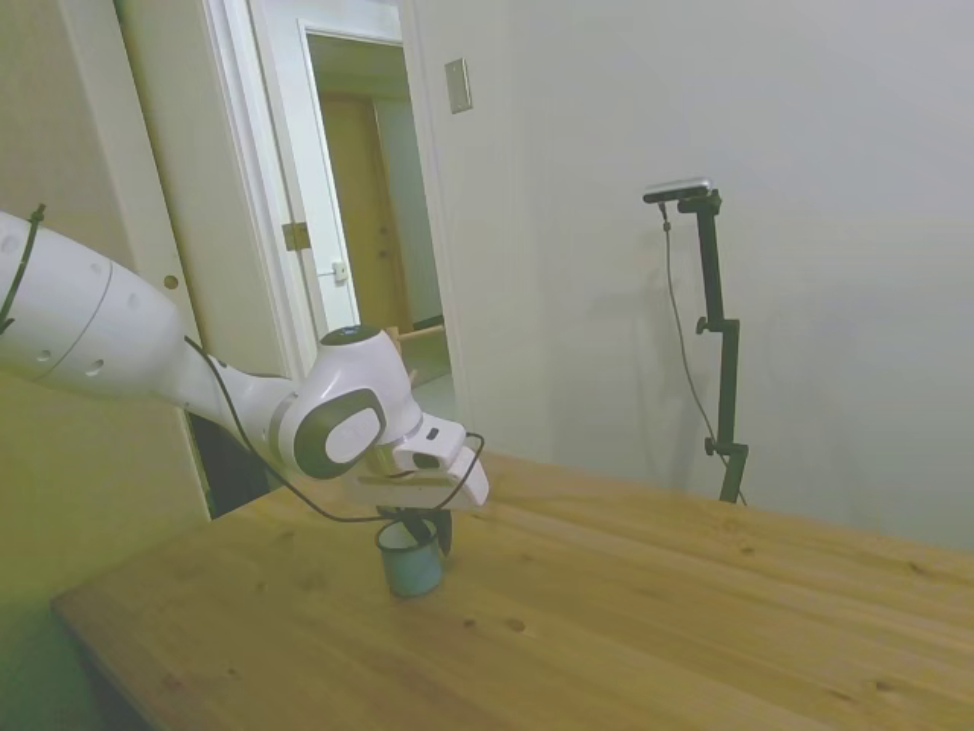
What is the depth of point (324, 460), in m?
0.61
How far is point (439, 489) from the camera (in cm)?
74.1
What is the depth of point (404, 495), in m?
0.77
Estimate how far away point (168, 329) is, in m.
0.48
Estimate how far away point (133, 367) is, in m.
0.46
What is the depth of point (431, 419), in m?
0.74
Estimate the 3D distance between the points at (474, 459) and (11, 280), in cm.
48.1
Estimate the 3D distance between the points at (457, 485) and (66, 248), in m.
0.46
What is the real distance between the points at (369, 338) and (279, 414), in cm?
12.3
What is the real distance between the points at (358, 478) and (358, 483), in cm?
0.6
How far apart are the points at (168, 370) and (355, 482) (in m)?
0.34
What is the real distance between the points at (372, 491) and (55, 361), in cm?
42.7
